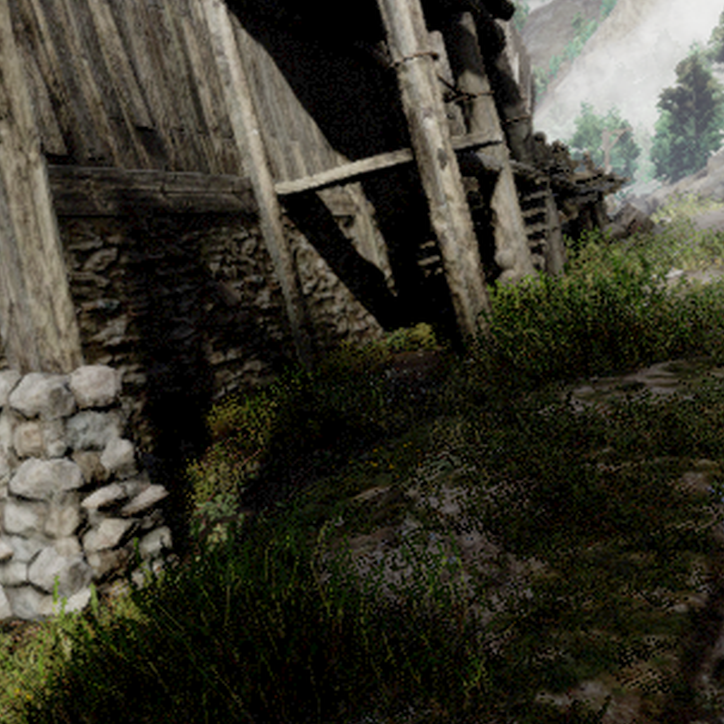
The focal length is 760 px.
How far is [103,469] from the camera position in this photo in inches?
155

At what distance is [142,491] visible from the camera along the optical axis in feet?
13.4

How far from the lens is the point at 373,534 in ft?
12.3

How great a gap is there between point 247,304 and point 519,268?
3.97 m

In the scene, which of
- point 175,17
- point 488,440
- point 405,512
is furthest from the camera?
point 175,17

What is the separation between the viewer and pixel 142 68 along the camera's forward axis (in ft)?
25.4

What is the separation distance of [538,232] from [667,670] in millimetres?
9833

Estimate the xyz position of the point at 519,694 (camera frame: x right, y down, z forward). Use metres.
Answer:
(0.49, 1.04, 2.30)

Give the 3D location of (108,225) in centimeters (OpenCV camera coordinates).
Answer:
(-217, -112, 665)

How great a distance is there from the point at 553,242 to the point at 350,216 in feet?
11.3

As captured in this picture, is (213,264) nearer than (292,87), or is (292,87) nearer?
(213,264)

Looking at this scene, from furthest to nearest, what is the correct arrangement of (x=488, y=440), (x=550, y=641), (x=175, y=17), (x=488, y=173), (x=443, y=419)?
(x=488, y=173) > (x=175, y=17) > (x=443, y=419) > (x=488, y=440) > (x=550, y=641)

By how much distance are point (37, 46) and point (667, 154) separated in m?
80.9

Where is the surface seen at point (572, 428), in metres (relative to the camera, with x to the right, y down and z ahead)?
(1.24, 0.42, 4.53)

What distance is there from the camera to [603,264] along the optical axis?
1232cm

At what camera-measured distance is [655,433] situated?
4.32m

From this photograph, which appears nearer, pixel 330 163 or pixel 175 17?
pixel 175 17

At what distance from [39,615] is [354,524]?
1693 mm

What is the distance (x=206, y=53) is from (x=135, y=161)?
7.56 ft

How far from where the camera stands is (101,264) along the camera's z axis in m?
6.47

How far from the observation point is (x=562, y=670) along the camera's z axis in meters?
2.39

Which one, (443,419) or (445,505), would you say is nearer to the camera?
(445,505)

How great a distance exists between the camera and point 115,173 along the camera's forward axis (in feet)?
22.5
